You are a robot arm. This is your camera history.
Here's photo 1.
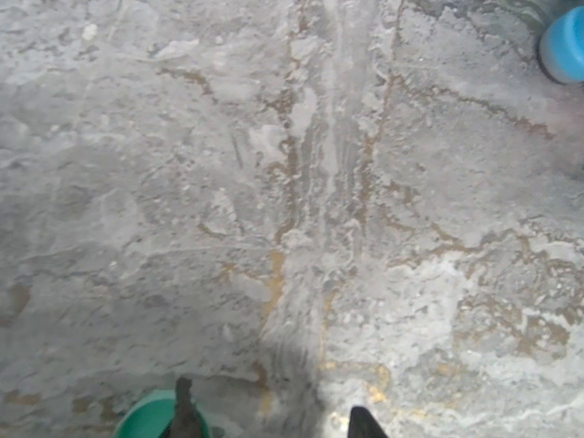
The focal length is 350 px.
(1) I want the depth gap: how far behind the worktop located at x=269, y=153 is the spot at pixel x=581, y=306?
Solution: about 2.2 cm
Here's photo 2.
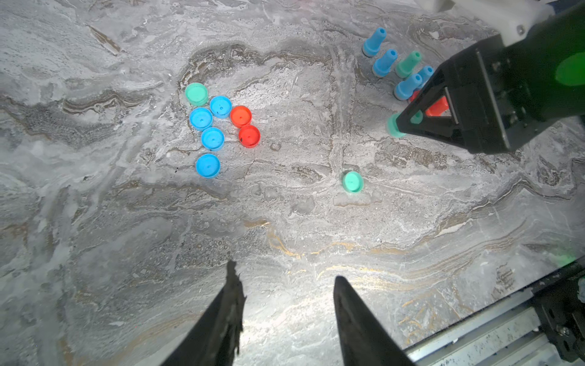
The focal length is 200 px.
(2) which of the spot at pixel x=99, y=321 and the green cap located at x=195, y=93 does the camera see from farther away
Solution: the green cap located at x=195, y=93
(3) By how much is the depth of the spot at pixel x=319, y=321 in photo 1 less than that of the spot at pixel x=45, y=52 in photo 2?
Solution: 12.8 cm
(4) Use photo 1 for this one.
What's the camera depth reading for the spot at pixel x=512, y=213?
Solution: about 12.9 cm
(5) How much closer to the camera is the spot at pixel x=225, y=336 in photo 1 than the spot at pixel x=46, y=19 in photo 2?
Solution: 14.6 cm
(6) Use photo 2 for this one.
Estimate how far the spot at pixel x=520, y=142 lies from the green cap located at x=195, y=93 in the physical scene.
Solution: about 29.6 cm
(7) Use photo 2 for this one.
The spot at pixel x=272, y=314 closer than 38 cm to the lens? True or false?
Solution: true
